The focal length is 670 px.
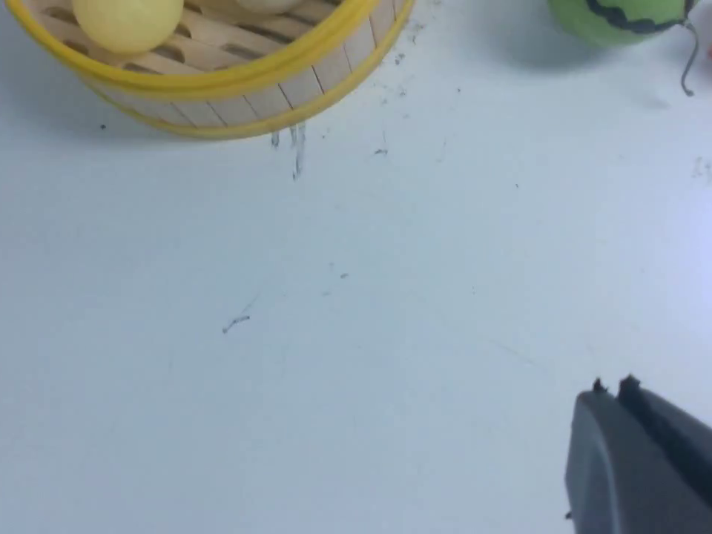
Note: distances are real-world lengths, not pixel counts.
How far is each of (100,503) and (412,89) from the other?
27.9 cm

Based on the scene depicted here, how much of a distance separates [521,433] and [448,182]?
5.27 inches

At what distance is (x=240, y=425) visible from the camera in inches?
13.93

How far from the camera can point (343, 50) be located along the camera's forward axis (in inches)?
12.97

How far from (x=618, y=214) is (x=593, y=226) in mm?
13

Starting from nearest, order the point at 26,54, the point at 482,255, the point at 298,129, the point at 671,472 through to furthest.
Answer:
the point at 671,472, the point at 482,255, the point at 298,129, the point at 26,54

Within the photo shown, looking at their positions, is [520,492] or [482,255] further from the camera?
[482,255]

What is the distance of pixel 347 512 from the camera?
337 mm

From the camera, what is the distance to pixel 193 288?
370mm

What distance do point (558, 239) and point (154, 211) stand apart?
8.69 inches

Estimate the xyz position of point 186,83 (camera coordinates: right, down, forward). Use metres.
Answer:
(-0.079, -0.085, 0.315)

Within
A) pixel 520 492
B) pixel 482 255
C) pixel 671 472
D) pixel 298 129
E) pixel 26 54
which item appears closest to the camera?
pixel 671 472

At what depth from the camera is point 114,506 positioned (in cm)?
35.6

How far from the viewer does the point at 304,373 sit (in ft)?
1.159

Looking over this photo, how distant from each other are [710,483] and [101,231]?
35.6 cm

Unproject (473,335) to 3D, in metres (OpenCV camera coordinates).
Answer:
(0.060, 0.035, 0.343)

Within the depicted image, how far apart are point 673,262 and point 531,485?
5.10 inches

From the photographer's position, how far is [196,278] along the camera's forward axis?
0.371 metres

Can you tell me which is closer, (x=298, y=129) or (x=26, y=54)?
(x=298, y=129)

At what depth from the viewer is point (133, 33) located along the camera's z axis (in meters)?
0.338

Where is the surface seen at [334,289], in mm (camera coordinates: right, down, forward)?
(-11, 12, 358)

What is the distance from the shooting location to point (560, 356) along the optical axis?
13.19 inches
